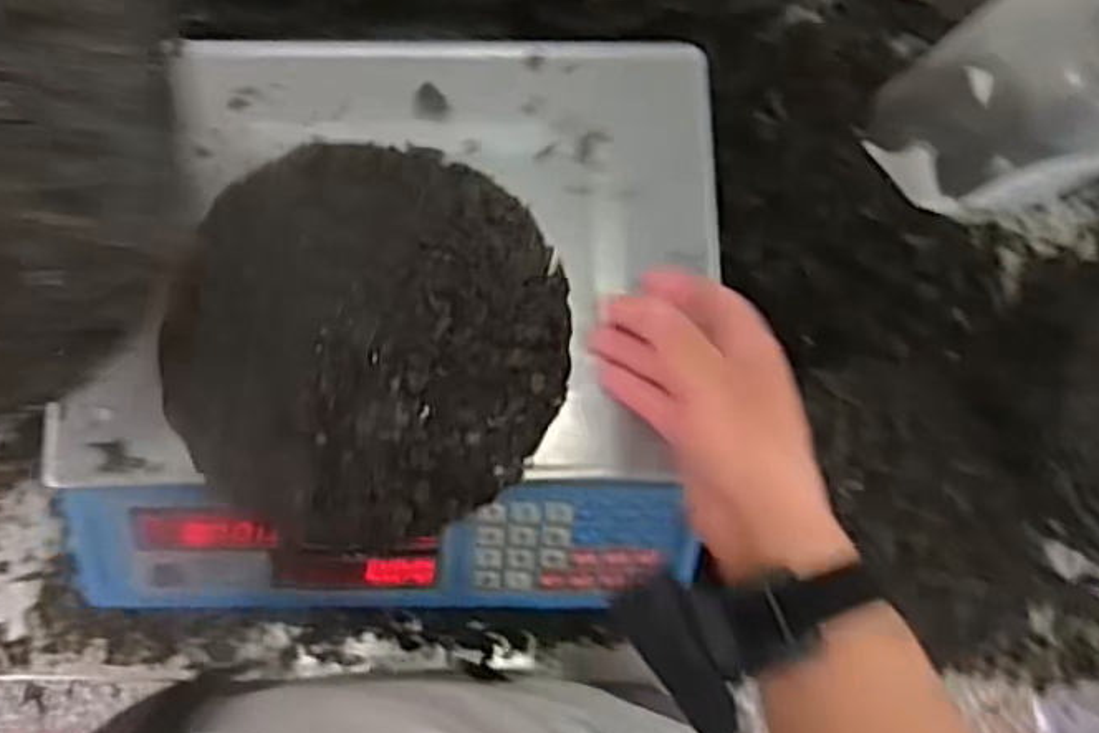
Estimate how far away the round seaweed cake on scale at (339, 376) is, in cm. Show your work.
Endpoints: (157, 353), (572, 353)
Actual size ≈ 20.1 cm
Apparent size = 572 - 157 = 415 px
Focal length ≈ 990 px
Distance = focal length · actual size / apparent size = 990 · 20.1 / 415 = 47.9 cm
